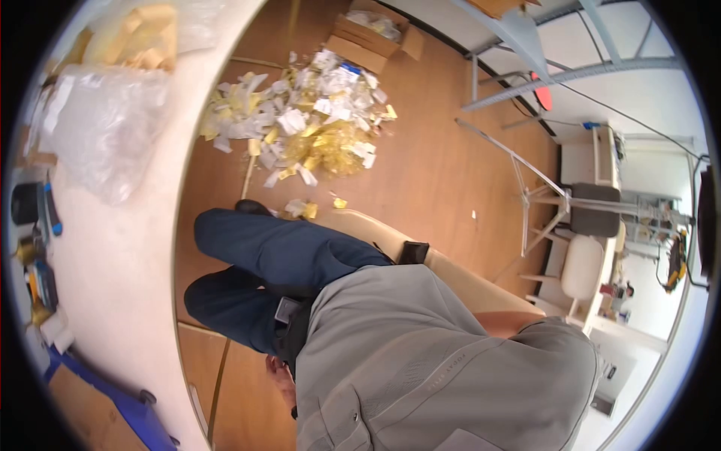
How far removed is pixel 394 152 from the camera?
112.7cm

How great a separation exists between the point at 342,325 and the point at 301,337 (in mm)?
92

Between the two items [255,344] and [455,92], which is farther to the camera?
[455,92]

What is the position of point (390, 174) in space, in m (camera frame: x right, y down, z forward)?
(0.138, -0.252, 1.147)

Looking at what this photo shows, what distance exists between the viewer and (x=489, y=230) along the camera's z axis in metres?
1.413

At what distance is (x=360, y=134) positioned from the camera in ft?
3.226

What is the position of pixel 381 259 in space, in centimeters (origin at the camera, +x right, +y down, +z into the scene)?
(4.1, 7.9, 51.4)

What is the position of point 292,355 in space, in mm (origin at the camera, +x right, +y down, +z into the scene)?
(-132, 246, 371)

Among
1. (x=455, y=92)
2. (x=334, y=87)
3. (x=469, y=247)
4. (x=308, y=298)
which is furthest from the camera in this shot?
(x=469, y=247)

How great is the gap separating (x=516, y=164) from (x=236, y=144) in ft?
4.935

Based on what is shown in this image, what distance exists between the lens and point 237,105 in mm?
812

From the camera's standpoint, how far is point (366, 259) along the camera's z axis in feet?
1.617

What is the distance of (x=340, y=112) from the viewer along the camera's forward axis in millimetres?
803

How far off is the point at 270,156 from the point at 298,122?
20.4 centimetres

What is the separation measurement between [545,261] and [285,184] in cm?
229.2

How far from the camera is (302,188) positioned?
3.288 feet

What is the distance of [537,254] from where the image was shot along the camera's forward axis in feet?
5.228

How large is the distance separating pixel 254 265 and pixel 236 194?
0.579 metres

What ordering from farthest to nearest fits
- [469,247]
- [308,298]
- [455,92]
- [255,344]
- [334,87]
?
1. [469,247]
2. [455,92]
3. [334,87]
4. [255,344]
5. [308,298]

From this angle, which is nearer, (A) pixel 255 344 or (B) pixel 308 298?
(B) pixel 308 298

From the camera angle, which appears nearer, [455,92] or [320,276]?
[320,276]

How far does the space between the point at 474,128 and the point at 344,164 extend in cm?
92.1

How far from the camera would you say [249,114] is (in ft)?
2.757
